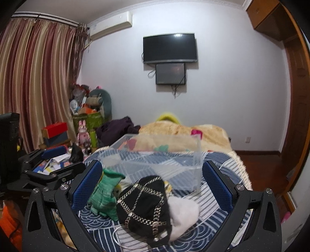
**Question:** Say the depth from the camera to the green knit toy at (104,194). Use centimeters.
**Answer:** Roughly 18.5 cm

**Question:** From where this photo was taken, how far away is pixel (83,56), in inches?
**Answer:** Roughly 68.8 in

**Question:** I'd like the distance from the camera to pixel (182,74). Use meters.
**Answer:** Roughly 1.360 m

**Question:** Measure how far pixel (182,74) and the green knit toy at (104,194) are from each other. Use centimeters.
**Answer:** Roughly 149.3 cm

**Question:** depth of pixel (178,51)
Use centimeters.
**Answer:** Roughly 128.4 cm

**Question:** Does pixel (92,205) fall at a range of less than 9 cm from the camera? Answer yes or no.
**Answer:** No

